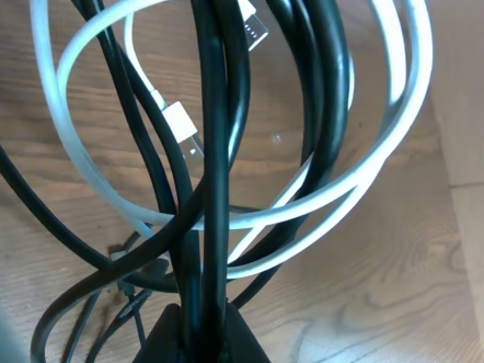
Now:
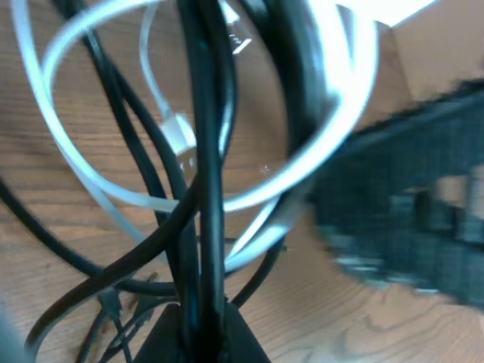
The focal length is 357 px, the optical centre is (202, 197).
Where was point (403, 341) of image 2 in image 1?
[399, 319]
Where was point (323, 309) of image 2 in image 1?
[325, 283]
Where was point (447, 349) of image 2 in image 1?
[440, 329]
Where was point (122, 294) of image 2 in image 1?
hidden
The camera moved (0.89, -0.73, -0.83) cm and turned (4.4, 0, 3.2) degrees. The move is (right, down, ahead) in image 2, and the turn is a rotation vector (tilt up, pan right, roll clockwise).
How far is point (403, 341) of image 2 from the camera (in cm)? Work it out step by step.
In image 1: (399, 319)
Lens distortion: small
With the camera's turn undone = (399, 319) rotated by (-4.4, 0, -3.2) degrees = (412, 339)
Parallax in x = 412 - 403 = 9 px, too small to triangulate
Estimated depth ≈ 54.7 cm
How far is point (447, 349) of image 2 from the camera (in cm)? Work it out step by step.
In image 1: (440, 329)
Lens distortion: small
With the camera's turn undone = (440, 329) rotated by (-4.4, 0, -3.2) degrees = (455, 347)
Parallax in x = 455 - 447 = 8 px, too small to triangulate
Estimated depth ≈ 62.7 cm
